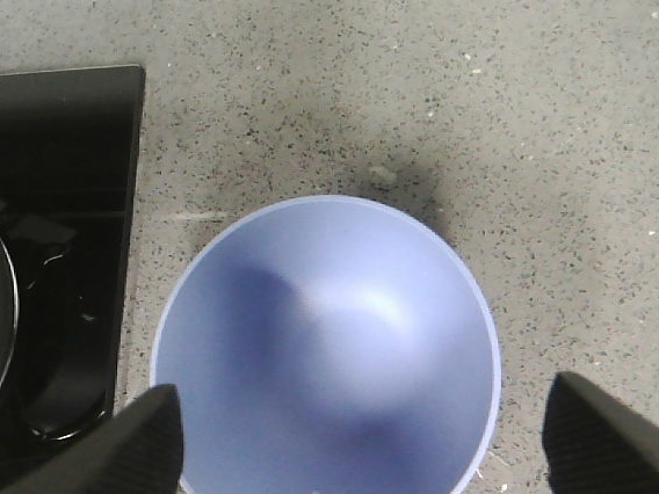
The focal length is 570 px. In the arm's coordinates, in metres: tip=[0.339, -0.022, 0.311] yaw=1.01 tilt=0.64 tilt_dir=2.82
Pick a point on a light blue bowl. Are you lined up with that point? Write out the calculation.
Light blue bowl: at (325, 347)
Where the gripper would land if lowered vertically: (429, 418)
Error right in the picture ≈ -0.056 m
Error up in the picture ≈ 0.038 m
Picture right, in the arm's axes = (cos(yaw), sin(yaw)) = (cos(1.01), sin(1.01)) = (0.532, 0.847)
Picture up, in the arm's axes = (-sin(yaw), cos(yaw)) = (-0.847, 0.532)
Move = error right × picture right + error up × picture up = -0.056 × (0.532, 0.847) + 0.038 × (-0.847, 0.532) = (-0.062, -0.027) m
Goal = tip + move = (0.339, -0.022) + (-0.062, -0.027) = (0.277, -0.049) m
Length of the move = √((-0.062)² + (-0.027)²) = 0.068 m
Lined up (within 0.02 m)? 0.068 ≥ 0.02, so no
